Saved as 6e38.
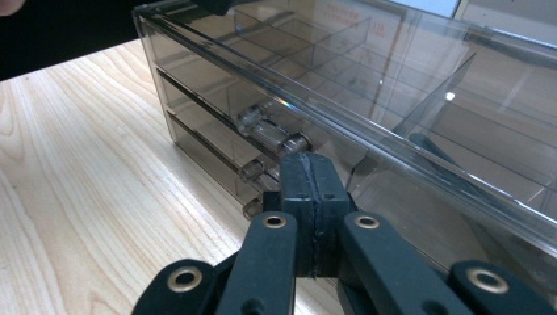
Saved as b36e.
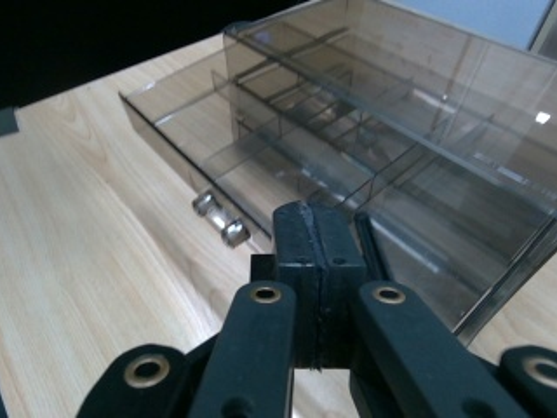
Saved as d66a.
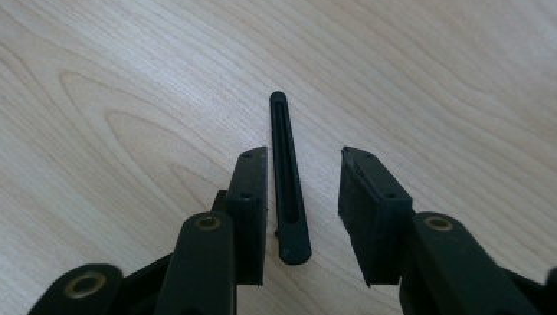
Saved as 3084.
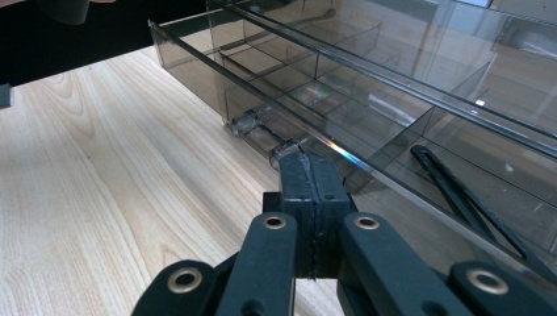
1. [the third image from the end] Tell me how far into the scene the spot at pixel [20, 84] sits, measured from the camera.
22.2 in.
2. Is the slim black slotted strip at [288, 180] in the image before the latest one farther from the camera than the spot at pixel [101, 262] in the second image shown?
No.
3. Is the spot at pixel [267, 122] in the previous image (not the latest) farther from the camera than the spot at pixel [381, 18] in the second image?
No.
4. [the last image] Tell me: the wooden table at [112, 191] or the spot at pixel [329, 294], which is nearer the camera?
The spot at pixel [329, 294].
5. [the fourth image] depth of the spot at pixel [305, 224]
3.1 in.
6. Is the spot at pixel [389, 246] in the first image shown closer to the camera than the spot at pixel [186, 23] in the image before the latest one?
Yes.
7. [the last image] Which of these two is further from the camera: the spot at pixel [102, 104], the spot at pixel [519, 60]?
The spot at pixel [102, 104].
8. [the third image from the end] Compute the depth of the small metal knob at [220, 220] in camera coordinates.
7.2 in.
